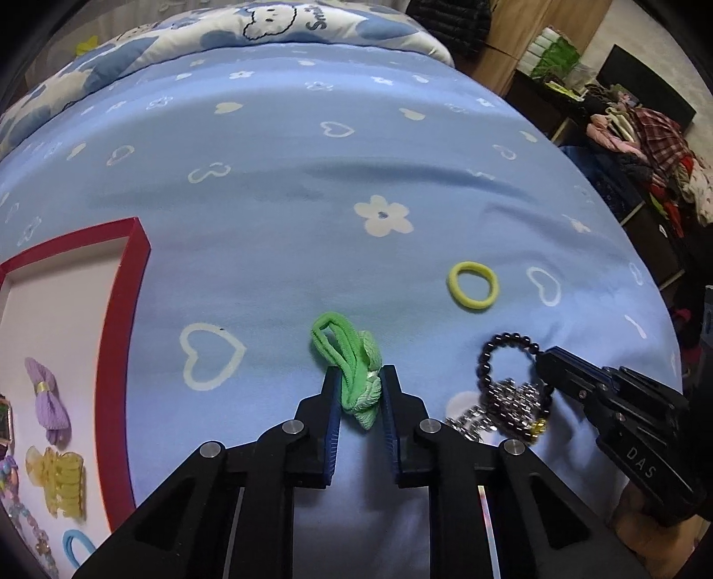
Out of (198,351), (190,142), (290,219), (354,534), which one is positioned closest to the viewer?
(354,534)

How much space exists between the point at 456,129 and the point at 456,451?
37.0 centimetres

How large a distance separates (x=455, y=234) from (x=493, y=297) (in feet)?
0.18

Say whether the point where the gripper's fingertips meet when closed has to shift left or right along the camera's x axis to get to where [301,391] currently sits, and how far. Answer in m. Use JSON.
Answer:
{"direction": "left", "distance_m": 0.026}

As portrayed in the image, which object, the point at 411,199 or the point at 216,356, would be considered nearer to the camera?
the point at 216,356

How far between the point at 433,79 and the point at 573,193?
38.7 centimetres

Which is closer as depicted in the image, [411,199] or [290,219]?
[290,219]

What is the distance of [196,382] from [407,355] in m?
0.10

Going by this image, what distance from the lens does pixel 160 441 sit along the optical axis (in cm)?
9.0

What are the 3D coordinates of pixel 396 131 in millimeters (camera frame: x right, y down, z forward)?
(40, -187, 255)

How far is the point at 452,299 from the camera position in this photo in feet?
0.52

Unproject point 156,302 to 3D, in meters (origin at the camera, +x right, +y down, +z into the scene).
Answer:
(-0.112, -0.002, 0.122)

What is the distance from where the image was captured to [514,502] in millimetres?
46

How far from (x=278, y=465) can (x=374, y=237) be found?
0.464 feet

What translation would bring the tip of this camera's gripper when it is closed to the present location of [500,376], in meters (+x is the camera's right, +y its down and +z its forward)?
(0.079, 0.005, 0.007)

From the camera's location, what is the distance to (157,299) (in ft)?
0.40

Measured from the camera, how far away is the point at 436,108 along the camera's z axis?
0.33m

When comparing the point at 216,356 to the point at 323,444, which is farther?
the point at 216,356

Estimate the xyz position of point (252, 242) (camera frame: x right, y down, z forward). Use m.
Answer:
(-0.063, -0.037, 0.152)

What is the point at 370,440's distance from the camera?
0.11 m

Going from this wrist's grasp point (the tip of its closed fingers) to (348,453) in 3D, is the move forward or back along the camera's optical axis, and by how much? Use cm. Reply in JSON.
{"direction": "back", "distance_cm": 2.3}

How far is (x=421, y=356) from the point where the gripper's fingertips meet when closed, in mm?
33

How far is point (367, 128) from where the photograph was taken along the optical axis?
0.806 ft

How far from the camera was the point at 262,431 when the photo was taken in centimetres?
10.6

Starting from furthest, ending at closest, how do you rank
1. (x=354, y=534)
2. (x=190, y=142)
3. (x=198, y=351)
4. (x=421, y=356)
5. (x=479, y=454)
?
(x=190, y=142)
(x=421, y=356)
(x=198, y=351)
(x=354, y=534)
(x=479, y=454)

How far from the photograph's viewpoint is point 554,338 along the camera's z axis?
0.515ft

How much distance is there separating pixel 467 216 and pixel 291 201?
134 mm
